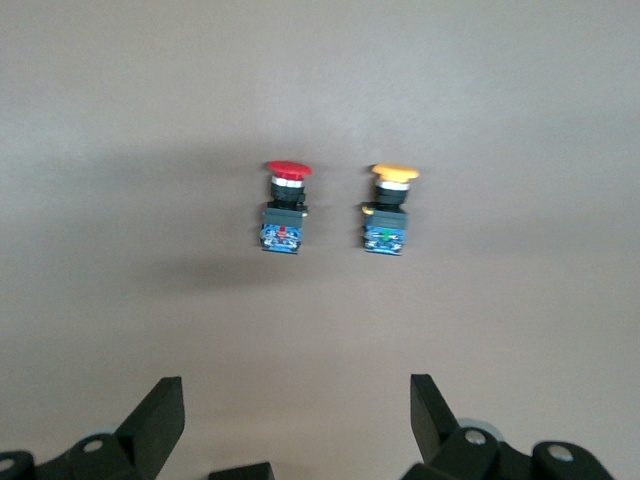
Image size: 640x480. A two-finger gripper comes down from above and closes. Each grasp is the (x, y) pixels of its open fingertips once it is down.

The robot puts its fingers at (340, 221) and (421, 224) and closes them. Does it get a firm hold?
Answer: Yes

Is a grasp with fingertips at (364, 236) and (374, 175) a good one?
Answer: No

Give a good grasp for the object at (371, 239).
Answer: [[351, 204], [413, 212]]

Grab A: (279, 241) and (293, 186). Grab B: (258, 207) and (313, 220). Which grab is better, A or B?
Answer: B

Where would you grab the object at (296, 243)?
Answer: [[255, 201], [319, 210]]

